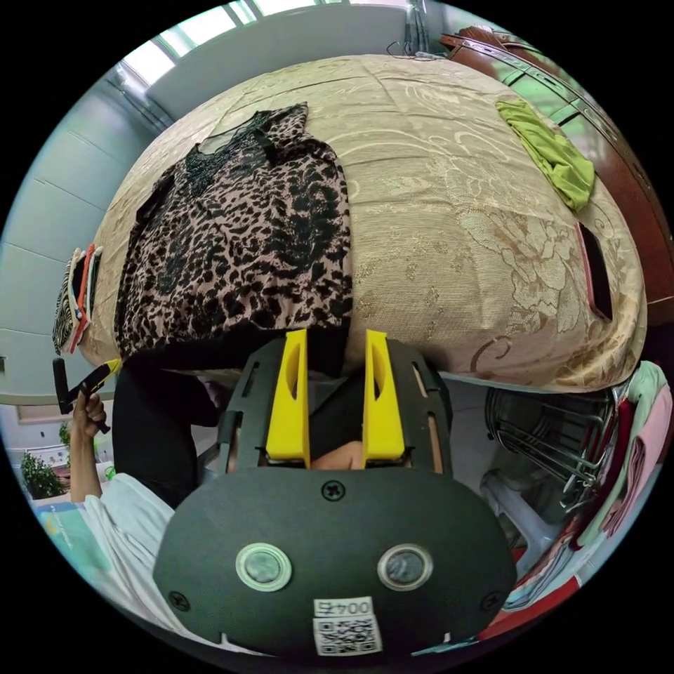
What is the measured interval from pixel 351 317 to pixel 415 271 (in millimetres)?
110

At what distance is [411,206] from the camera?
10.20 inches

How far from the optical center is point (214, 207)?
324mm

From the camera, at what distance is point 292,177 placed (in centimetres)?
30.8

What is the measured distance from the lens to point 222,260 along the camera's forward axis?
11.83 inches

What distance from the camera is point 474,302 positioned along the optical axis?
0.771ft

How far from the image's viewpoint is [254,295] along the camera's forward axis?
27.9 centimetres

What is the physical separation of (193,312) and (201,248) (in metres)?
0.141

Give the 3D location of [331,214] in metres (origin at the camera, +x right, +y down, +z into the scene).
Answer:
(-0.012, -0.199, 0.268)

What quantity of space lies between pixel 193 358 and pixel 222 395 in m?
0.916

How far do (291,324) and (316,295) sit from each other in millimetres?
53

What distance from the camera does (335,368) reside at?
0.956ft

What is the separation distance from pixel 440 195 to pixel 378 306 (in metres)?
0.240

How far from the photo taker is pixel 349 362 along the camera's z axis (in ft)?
0.956

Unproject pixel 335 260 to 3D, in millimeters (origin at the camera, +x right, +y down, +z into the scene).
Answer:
(-5, -110, 252)

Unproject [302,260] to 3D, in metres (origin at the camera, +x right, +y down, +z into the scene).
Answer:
(-0.055, -0.124, 0.277)

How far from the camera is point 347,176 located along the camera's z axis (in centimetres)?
28.7

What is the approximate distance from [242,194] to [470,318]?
0.495 metres
